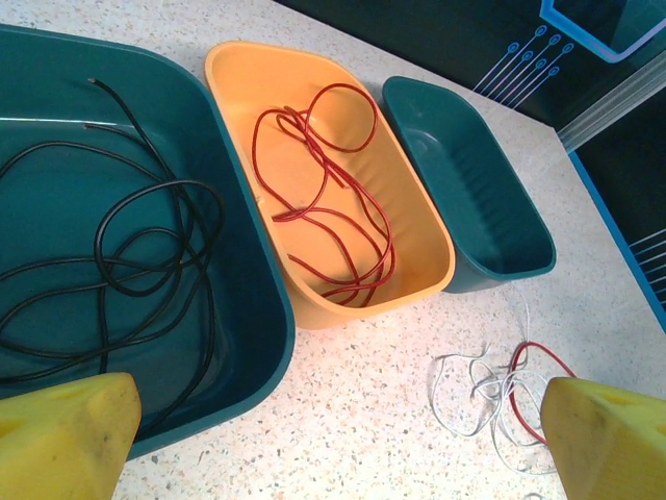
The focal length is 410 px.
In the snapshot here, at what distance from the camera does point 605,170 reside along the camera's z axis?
30.92 inches

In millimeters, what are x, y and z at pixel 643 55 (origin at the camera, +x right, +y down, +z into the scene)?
(537, -335, 694)

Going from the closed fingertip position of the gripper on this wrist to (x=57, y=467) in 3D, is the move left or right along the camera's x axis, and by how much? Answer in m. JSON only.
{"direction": "left", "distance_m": 0.049}

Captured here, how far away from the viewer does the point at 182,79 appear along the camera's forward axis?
0.280 meters

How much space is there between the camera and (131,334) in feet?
0.782

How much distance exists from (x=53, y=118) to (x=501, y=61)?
644mm

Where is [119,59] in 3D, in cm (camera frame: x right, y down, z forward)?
(-14.1, -12.5, 26.5)

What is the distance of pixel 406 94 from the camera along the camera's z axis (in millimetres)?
458

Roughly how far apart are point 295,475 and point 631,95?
86.1cm

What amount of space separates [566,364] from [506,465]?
0.169m

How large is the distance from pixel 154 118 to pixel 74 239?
11.1 cm

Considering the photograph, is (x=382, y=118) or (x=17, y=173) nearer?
(x=17, y=173)

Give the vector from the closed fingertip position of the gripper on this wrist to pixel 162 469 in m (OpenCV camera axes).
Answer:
(-0.094, 0.085, 0.126)

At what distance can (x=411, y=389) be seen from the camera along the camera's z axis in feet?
1.073

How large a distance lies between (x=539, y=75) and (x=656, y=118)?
0.232 meters

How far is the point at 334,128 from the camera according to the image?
1.372 ft

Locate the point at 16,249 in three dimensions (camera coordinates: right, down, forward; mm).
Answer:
(-183, 0, 232)

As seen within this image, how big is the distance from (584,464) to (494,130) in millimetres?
664

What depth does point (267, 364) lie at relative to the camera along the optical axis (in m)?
0.224

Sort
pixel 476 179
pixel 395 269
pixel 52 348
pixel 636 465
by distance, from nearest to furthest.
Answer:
1. pixel 636 465
2. pixel 52 348
3. pixel 395 269
4. pixel 476 179

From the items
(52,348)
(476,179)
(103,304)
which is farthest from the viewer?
(476,179)

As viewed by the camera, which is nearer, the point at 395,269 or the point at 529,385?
the point at 395,269

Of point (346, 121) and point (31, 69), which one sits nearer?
point (31, 69)

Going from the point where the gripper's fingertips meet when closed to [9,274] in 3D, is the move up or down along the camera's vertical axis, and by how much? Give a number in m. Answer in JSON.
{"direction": "up", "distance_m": 0.021}

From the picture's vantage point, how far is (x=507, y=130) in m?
0.688

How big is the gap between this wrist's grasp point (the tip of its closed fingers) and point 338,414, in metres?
0.209

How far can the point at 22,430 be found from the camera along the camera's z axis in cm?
6.7
